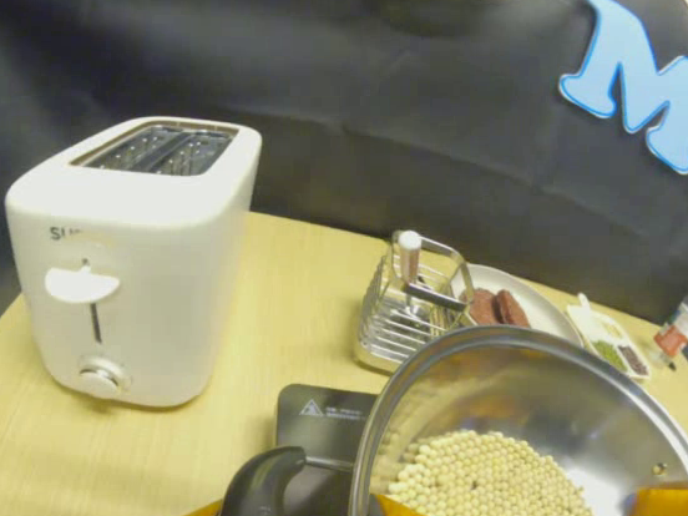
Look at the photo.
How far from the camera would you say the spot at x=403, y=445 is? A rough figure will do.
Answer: 18 cm.
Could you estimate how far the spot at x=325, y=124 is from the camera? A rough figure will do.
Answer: 49 cm.
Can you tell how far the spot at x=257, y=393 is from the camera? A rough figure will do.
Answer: 27 cm.
